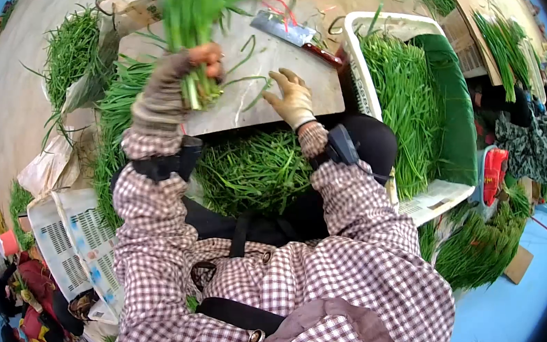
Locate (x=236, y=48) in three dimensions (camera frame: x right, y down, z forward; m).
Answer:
(-0.099, -0.343, 0.517)

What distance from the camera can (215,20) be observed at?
19.0 centimetres

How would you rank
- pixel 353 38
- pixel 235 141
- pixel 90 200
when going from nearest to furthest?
1. pixel 353 38
2. pixel 235 141
3. pixel 90 200

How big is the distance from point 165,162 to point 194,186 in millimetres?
468

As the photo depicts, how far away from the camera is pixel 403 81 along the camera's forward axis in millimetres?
596

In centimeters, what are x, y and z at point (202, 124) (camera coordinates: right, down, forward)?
(-18.9, -12.6, 53.9)

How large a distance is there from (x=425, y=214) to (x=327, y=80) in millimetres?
562

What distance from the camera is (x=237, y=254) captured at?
38.7 centimetres

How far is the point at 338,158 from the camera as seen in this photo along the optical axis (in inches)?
14.33

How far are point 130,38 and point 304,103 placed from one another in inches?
24.86

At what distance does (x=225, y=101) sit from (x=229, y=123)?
6.1 cm

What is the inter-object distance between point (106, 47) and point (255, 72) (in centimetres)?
71.2

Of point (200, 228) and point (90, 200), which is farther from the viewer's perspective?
point (90, 200)

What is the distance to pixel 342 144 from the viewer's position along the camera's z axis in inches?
13.66

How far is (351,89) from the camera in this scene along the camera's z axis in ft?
2.066

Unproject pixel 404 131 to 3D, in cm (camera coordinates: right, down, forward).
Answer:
(47.6, -13.5, 64.8)

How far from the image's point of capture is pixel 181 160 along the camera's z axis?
288mm

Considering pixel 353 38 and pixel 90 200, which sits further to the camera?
pixel 90 200

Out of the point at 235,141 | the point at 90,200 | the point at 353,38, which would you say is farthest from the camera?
the point at 90,200

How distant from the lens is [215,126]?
543 mm

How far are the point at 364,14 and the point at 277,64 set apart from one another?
0.329 meters

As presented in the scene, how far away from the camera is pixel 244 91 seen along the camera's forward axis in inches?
21.01
